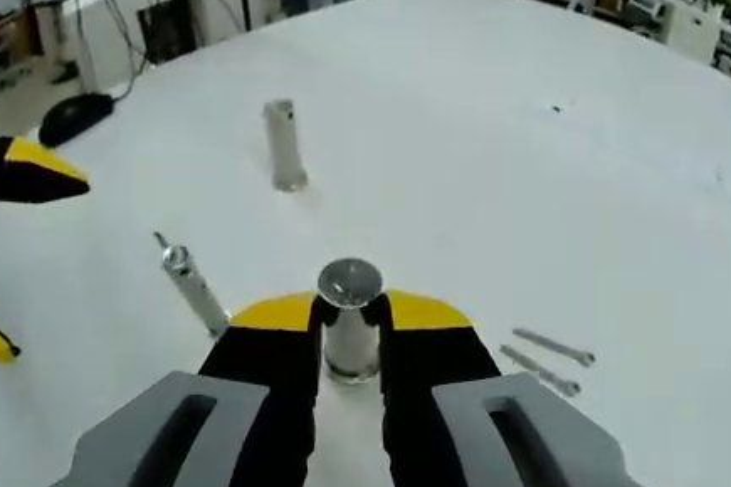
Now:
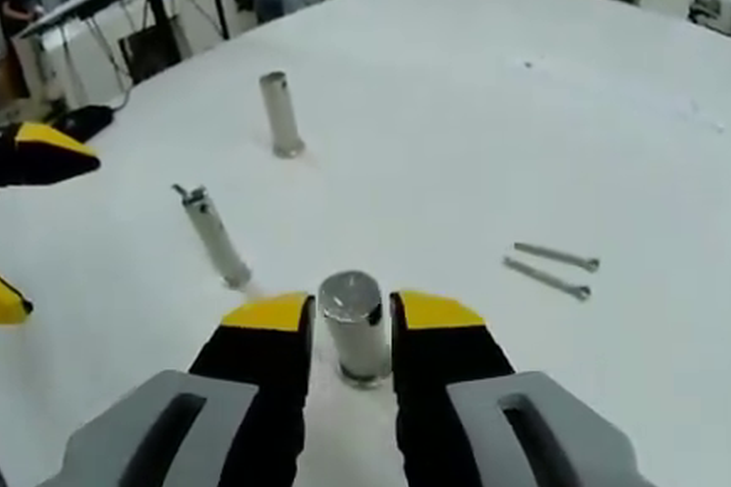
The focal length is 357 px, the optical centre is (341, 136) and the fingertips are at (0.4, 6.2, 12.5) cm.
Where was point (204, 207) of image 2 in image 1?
[185, 271]
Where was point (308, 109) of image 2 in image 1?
[314, 133]
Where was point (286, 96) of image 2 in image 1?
[292, 127]
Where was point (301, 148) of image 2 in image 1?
[303, 181]
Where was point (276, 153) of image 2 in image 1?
[276, 185]
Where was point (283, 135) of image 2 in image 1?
[285, 166]
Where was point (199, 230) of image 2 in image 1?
[180, 290]
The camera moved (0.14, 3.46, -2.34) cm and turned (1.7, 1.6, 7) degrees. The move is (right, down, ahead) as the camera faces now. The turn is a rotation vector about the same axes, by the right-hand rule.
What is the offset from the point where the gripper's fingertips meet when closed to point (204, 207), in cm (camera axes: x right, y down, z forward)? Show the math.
In image 1: (185, 271)
Lens distortion: too large to triangulate
Depth by eye ~ 15.2 cm
Right of the camera ~ -6.2 cm
Down from the camera ~ 3.2 cm
Offset = (right, down, depth) - fingertips = (-6.2, 3.2, 15.2) - (0.4, 6.2, 12.5) = (-6.6, -3.0, 2.7) cm
Between the fingers? no
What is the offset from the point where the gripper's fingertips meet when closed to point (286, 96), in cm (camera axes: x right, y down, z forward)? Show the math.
In image 1: (292, 127)
Lens distortion: small
Without the rotation = (292, 127) rotated by (-1.7, -1.6, -7) degrees = (282, 144)
Parallax in y = 144 - 96 = 48 px
Pixels from centre = 144 - 136 = 8 px
Depth = (focal length * move down - pixels from centre * move ahead) / parallax = (357 * 3.46 - 8 * (-2.34)) / 48 = (1235.22 - (-18.72)) / 48 = 1253.94 / 48 = 26.1 cm
Right of the camera = (x - centre x) * depth / focal length = (286 - 341) * 26.1 / 357 = -4.0 cm
Down from the camera = (y - centre y) * depth / focal length = (96 - 136) * 26.1 / 357 = -2.9 cm
Offset = (right, down, depth) - fingertips = (-4.0, -2.9, 26.1) - (0.4, 6.2, 12.5) = (-4.4, -9.1, 13.6) cm
Between the fingers? no
